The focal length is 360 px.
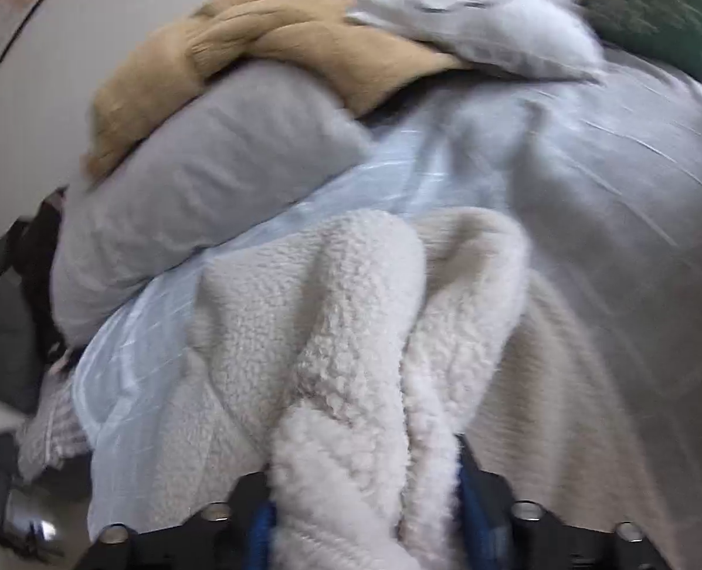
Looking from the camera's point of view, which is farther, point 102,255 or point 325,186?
point 102,255

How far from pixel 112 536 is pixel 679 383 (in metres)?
0.24

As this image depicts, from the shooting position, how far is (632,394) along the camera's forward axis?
14.3cm

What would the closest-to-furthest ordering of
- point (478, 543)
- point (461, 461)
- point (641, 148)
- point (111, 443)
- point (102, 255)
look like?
point (478, 543) → point (461, 461) → point (641, 148) → point (111, 443) → point (102, 255)

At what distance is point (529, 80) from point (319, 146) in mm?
311

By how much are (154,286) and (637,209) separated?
68.6 centimetres

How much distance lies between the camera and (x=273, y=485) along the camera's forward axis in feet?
0.28

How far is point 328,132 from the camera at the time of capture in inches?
16.85

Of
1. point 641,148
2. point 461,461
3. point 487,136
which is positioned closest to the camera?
point 461,461

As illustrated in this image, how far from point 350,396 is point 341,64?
1.443ft

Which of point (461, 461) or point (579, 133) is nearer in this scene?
point (461, 461)

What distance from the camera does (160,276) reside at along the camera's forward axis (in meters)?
0.60

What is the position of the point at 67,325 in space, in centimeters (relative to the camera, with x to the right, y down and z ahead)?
(-66.4, 5.9, 65.3)

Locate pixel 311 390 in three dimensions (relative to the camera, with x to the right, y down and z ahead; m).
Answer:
(-0.012, 0.031, 0.105)

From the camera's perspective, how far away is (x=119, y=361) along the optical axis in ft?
1.73

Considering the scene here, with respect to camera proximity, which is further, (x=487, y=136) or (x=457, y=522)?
(x=487, y=136)

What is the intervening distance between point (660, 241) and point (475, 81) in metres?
0.42

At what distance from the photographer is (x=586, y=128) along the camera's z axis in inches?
11.53

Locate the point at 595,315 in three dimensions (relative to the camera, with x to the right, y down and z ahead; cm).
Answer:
(15.7, 1.4, 19.5)

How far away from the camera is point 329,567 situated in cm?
6.3

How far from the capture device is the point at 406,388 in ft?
0.34

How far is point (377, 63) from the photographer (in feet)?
1.30

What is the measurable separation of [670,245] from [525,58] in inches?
13.77
